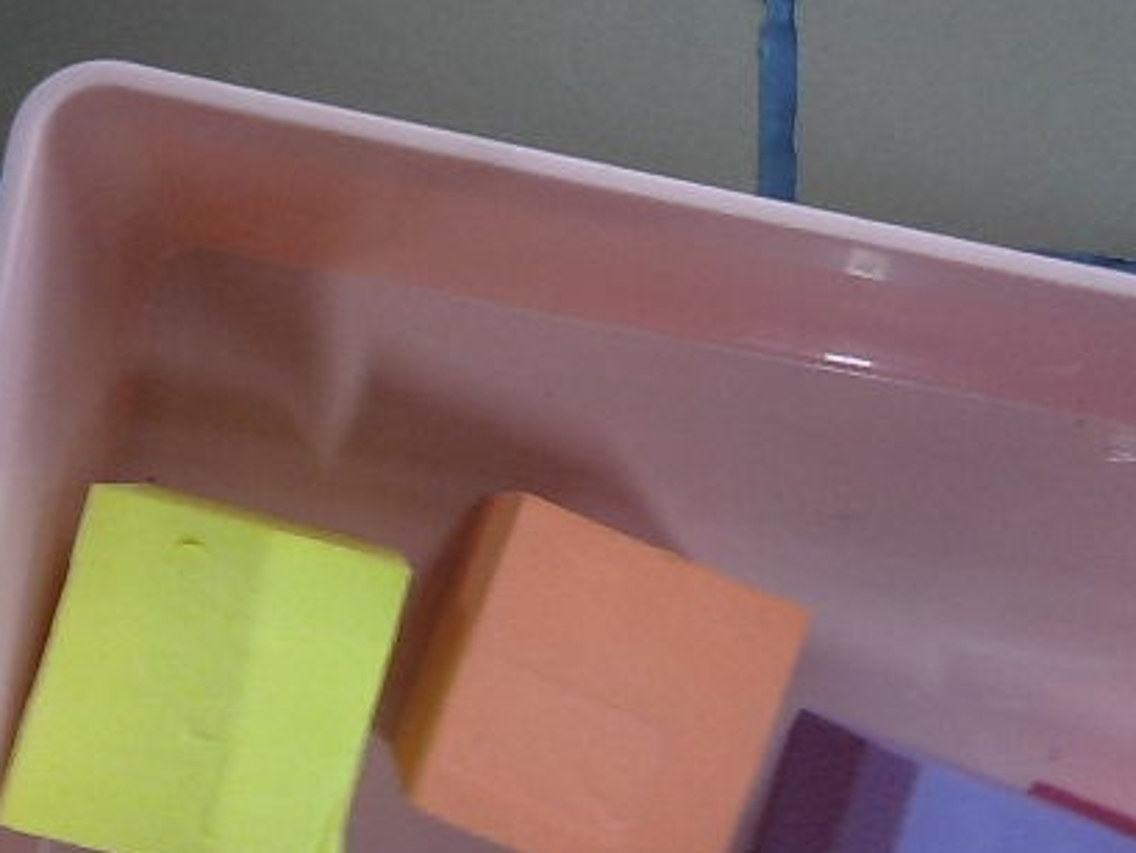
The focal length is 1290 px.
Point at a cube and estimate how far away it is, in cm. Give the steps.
Pixel: (198, 715)
Edge pixels: (45, 649), (366, 726)
Size in the image = sqrt((366 - 45)^2 + (726 - 649)^2) = 330 px
Real size ≈ 5.9 cm
Depth = focal length * real size / size in the image = 1290 * 5.9 / 330 = 23.1 cm
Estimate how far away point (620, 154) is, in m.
0.319
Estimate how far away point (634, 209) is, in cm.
22.0
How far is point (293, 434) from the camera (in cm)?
30.0
